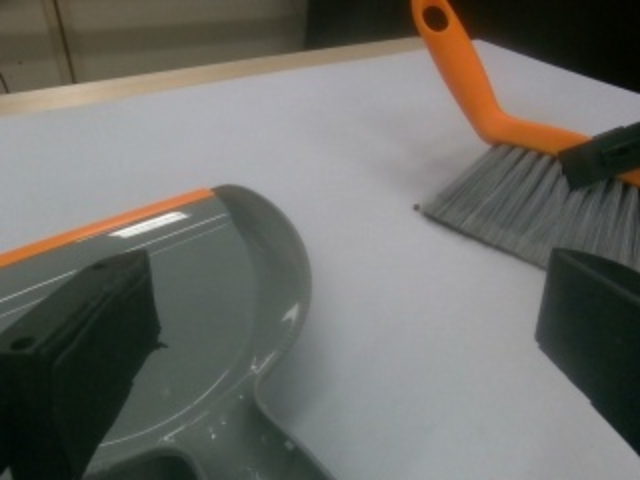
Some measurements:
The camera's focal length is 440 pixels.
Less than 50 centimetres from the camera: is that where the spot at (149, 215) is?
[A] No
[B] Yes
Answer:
B
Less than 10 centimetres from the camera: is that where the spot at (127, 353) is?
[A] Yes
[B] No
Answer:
A
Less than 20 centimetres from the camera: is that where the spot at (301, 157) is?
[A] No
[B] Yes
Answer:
A
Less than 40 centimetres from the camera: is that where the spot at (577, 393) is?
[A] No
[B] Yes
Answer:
B
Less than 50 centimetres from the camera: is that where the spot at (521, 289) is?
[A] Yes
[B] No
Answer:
A
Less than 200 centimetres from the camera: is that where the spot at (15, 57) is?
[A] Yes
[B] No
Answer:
A
